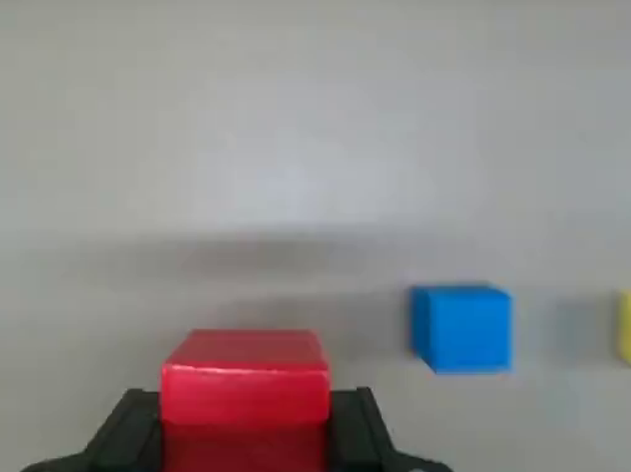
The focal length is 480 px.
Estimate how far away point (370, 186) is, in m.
0.336
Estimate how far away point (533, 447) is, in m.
0.352
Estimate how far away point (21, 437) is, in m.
0.349
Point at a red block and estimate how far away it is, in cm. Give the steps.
Pixel: (245, 421)
Endpoints: (162, 426), (324, 426)
Span in pixels = 324 − 162 = 162 px
Physical span ≈ 4.2 cm
Distance = focal length × physical span / span in pixels = 480 × 4.2 / 162 = 12.4 cm
